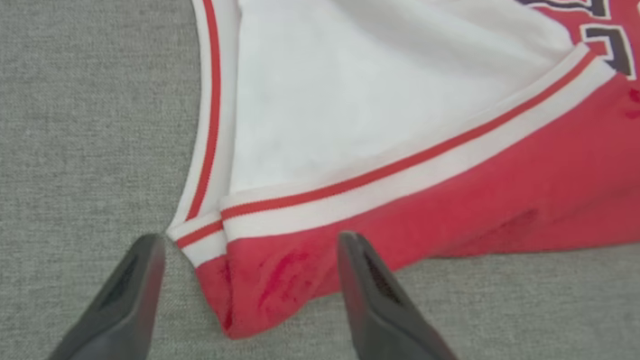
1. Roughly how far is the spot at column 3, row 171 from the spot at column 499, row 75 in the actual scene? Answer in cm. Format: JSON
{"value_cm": 19.0}
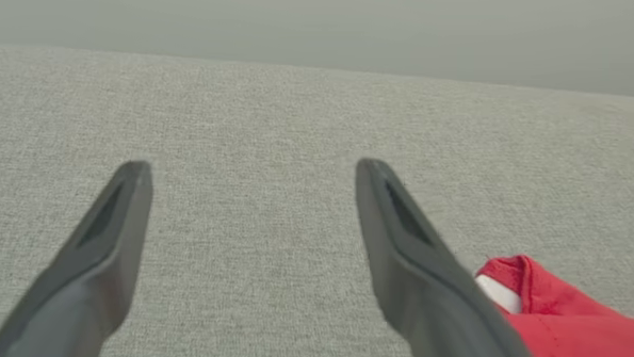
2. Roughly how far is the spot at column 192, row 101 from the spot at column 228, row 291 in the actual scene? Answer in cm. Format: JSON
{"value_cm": 16.8}
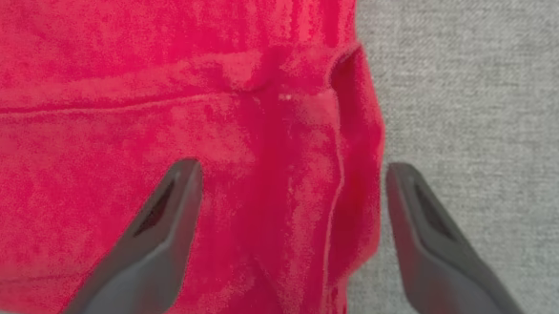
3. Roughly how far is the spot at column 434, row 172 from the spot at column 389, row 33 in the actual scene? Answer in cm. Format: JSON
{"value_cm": 3.8}
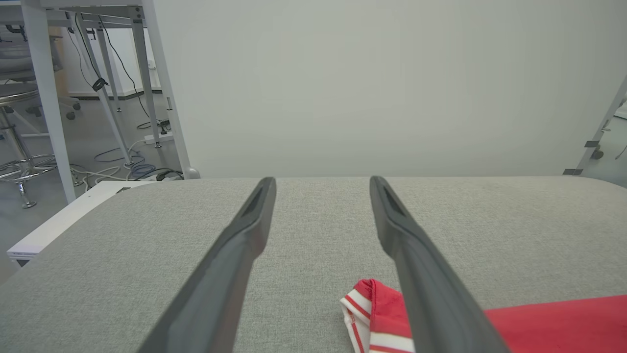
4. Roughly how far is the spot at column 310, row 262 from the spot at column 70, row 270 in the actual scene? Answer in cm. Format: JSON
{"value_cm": 28.3}
